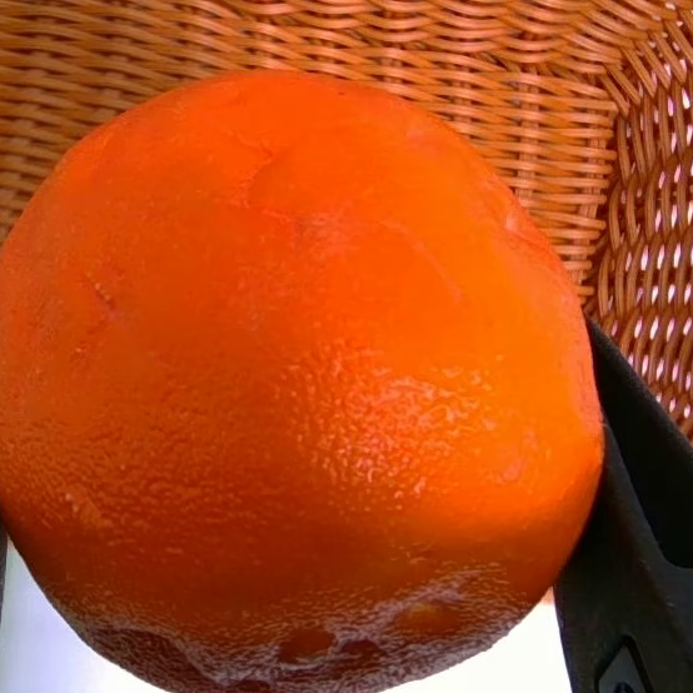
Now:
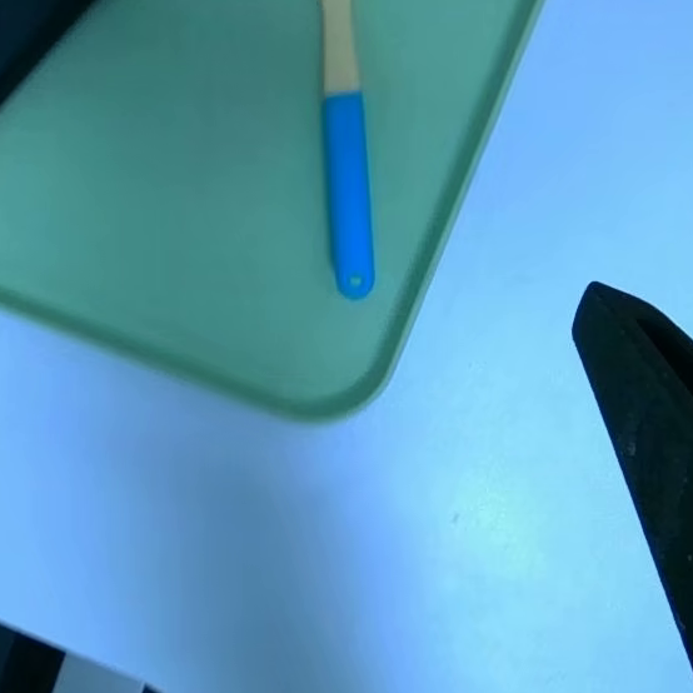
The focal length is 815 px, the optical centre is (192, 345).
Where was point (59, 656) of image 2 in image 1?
out of view
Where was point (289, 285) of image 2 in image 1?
out of view
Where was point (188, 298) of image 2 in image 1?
out of view
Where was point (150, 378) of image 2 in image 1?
out of view
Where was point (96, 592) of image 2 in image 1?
out of view
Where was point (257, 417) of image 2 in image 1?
out of view
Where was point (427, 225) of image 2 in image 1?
out of view
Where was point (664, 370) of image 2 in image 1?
on the gripper
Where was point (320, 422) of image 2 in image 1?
out of view
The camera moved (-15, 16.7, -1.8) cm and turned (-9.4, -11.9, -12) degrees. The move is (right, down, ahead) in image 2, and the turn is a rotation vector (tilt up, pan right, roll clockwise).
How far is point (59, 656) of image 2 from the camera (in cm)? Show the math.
Match in image 1: out of view, so can't triangulate
Depth by eye ≈ 45.8 cm
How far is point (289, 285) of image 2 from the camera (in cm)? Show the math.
Match in image 1: out of view, so can't triangulate
Depth by eye ≈ 33.5 cm
